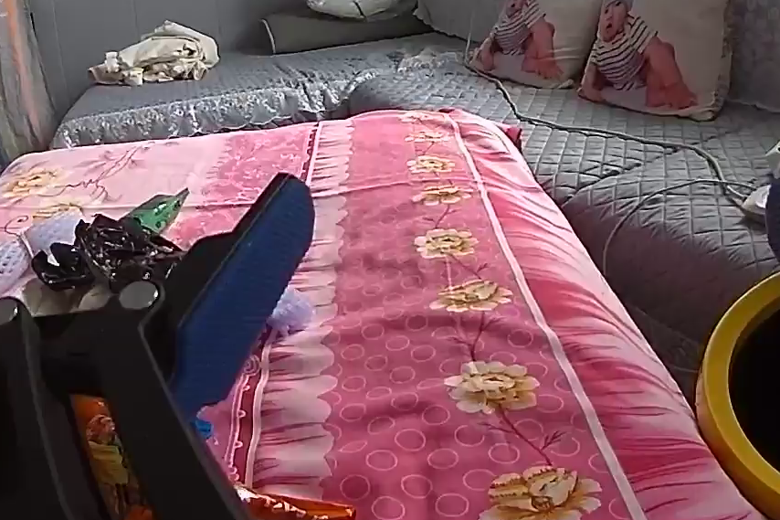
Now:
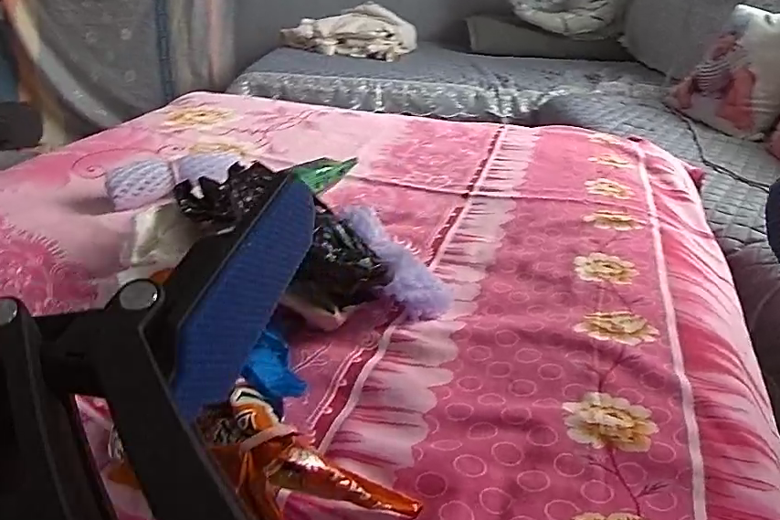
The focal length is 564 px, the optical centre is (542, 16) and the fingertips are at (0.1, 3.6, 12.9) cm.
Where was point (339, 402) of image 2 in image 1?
[245, 433]
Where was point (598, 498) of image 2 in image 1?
[507, 459]
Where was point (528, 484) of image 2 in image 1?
[440, 463]
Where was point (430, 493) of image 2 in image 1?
[357, 495]
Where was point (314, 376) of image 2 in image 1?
[215, 414]
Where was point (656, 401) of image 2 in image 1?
[529, 357]
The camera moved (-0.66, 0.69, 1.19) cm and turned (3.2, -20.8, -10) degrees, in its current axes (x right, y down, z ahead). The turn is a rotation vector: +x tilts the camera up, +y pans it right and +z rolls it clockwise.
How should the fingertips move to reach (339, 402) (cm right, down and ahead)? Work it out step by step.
In image 1: (245, 433)
Lens distortion: too large to triangulate
Estimated depth: about 23.6 cm
Right of the camera: about -10.9 cm
Down from the camera: about 20.8 cm
Offset = (right, down, depth) - fingertips = (-10.9, 20.8, 23.6) - (0.1, 3.6, 12.9) = (-11.0, 17.2, 10.7) cm
Between the fingers? no
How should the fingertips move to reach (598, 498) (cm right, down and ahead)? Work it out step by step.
In image 1: (507, 459)
Lens distortion: too large to triangulate
Estimated depth: about 18.2 cm
Right of the camera: about 2.5 cm
Down from the camera: about 21.6 cm
Offset = (right, down, depth) - fingertips = (2.5, 21.6, 18.2) - (0.1, 3.6, 12.9) = (2.4, 18.0, 5.3) cm
Between the fingers? no
